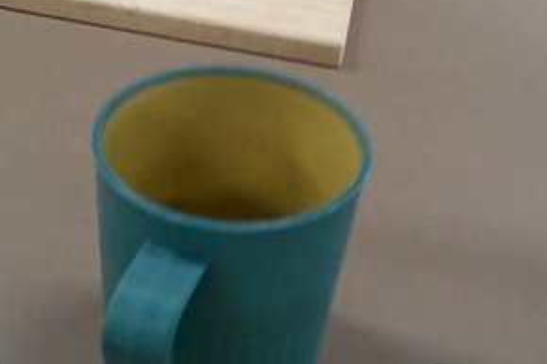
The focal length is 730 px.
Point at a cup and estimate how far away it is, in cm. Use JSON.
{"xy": [232, 168], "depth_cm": 25.5}
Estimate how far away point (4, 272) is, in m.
0.288
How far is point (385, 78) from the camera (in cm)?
45.6
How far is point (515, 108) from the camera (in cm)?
44.3
